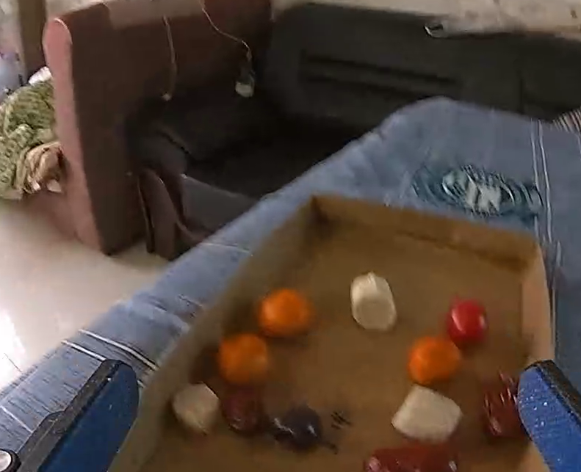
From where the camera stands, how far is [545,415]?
86 mm

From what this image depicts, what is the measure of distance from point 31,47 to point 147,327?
3391 mm

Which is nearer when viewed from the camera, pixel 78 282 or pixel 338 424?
pixel 338 424

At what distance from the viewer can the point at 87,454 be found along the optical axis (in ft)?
0.257

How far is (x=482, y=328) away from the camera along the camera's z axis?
27.4 centimetres

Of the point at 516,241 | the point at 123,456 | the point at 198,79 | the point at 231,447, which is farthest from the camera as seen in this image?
the point at 198,79

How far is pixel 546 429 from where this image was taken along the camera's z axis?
0.278 ft

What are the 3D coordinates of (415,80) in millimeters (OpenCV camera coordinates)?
(410, -521, 1406)

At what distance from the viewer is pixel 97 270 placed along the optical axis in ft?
5.155

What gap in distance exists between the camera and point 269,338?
0.972 ft

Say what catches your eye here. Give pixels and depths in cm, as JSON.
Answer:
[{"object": "dark plum", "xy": [295, 427], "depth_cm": 22.1}, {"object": "red tomato", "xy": [468, 321], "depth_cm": 27.6}, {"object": "shallow cardboard tray", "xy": [535, 316], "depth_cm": 27.7}]

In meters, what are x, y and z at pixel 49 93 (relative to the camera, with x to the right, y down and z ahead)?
(-1.070, -0.615, 1.718)

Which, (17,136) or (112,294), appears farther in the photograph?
(17,136)

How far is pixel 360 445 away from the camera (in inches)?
8.86

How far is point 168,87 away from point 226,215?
55.8 cm

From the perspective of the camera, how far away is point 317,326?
1.003ft

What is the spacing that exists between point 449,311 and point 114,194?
1469 millimetres

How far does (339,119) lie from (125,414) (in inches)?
58.93
